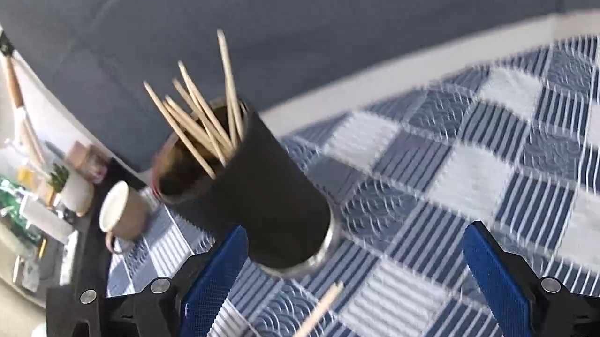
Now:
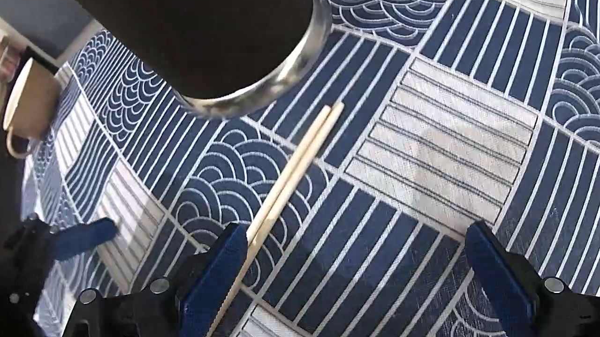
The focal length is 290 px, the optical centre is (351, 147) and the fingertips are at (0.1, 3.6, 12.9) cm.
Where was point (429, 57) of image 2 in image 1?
[392, 259]
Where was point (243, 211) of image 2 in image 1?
[291, 328]
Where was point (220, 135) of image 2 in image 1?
[280, 288]
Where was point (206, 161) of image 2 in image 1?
[273, 300]
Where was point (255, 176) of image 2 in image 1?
[298, 312]
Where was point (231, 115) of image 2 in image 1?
[286, 276]
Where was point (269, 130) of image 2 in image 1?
[305, 289]
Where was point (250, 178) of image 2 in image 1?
[295, 313]
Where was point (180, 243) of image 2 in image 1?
out of view
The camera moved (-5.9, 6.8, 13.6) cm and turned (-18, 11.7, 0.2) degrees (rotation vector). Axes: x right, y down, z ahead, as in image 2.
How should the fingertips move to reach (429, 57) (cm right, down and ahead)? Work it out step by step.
Match in image 1: (392, 259)
Lens distortion: too large to triangulate
Depth by eye ≈ 14.5 cm
Right of the camera ≈ 4.2 cm
Down from the camera ≈ -4.8 cm
From the fingertips = (right, down, depth) − fingertips = (4.2, -4.8, 14.5) − (0.1, 3.6, 12.9) = (4.1, -8.4, 1.6) cm
Between the fingers? no
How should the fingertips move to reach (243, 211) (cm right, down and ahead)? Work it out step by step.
Match in image 1: (291, 328)
Lens distortion: too large to triangulate
Depth by eye ≈ 13.5 cm
Right of the camera ≈ -5.4 cm
Down from the camera ≈ 3.2 cm
From the fingertips = (right, down, depth) − fingertips = (-5.4, 3.2, 13.5) − (0.1, 3.6, 12.9) = (-5.5, -0.4, 0.6) cm
Between the fingers? no
